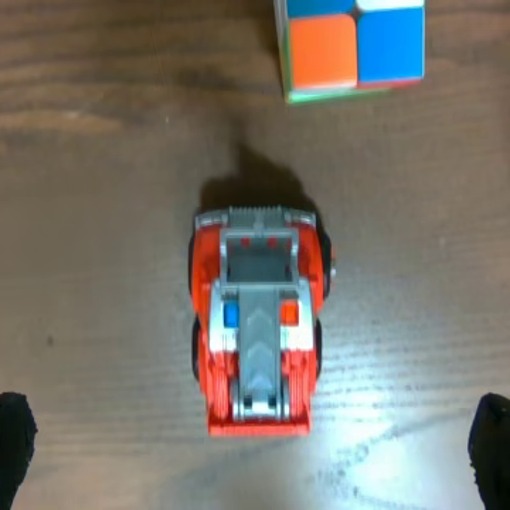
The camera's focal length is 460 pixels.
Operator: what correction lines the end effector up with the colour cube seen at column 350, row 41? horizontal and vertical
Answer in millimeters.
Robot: 40 to the right, then 69 up
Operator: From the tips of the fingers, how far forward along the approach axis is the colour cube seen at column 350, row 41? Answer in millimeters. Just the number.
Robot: 114
